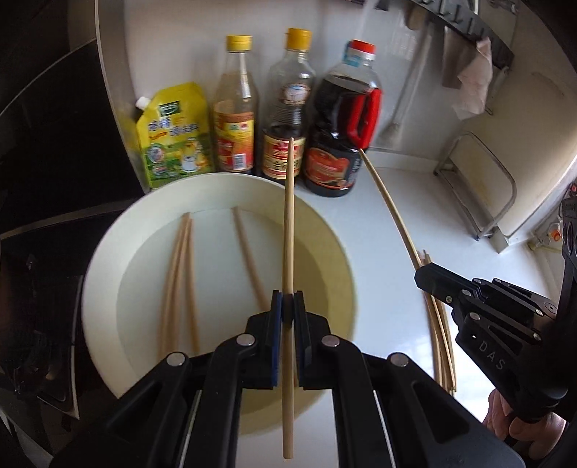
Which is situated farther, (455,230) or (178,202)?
(455,230)

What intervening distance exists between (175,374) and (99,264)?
220 millimetres

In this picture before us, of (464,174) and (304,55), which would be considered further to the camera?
(464,174)

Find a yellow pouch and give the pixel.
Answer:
(175,135)

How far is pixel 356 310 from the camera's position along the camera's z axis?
181mm

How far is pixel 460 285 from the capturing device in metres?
0.115

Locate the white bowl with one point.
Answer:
(105, 259)

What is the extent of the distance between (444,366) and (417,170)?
0.439 m

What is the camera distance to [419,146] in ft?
1.384

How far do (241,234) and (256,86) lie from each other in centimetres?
20.5

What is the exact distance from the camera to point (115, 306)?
201 millimetres

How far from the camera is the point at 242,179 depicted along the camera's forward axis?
27.0cm

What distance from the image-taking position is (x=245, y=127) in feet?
0.903

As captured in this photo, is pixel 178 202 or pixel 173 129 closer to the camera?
pixel 178 202

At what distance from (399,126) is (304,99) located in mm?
232

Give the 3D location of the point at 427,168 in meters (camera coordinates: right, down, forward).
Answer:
(0.352, -0.169, 0.470)

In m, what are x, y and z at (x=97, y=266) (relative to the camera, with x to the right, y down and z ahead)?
(-0.214, 0.034, 0.181)

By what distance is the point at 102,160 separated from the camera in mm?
239

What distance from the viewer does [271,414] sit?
146 mm
